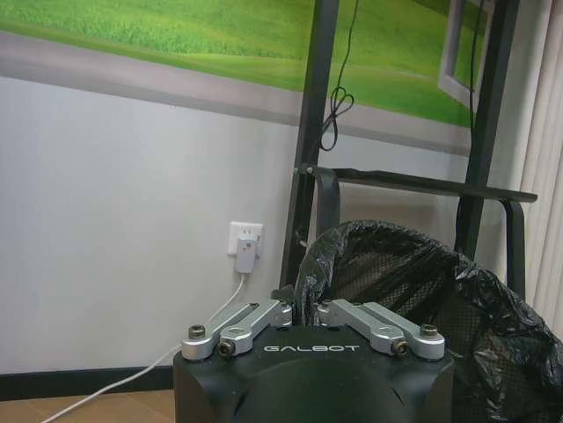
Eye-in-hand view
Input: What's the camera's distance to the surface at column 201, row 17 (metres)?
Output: 0.783
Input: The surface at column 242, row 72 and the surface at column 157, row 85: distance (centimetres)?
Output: 19.8
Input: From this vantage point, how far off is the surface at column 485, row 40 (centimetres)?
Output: 101.7
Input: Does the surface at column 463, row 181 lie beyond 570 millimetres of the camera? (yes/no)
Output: Yes
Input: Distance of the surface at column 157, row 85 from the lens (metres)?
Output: 0.774
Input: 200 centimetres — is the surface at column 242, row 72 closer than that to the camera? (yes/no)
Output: Yes
